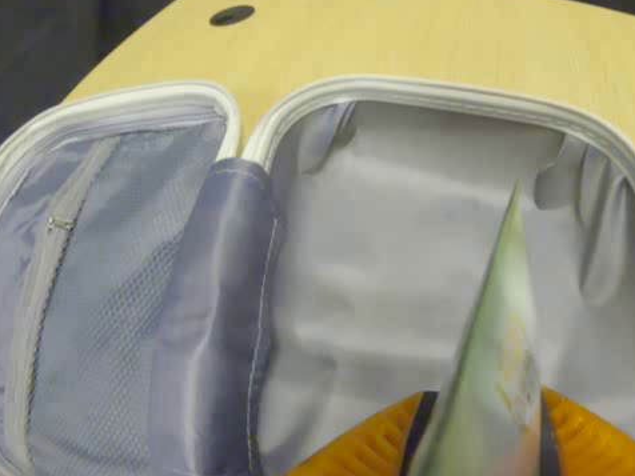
### Which is closer: the spot at 314,352, the spot at 327,120?
The spot at 314,352 is closest.

### In this picture, how far from the camera is the spot at 155,64, in millimeters?
Its depth is about 446 millimetres.

### camera distance: the spot at 371,160 less than the spot at 556,454? True or false?
False.

### The spot at 296,40 nearer to the lens than the spot at 438,342? True or false?
False.

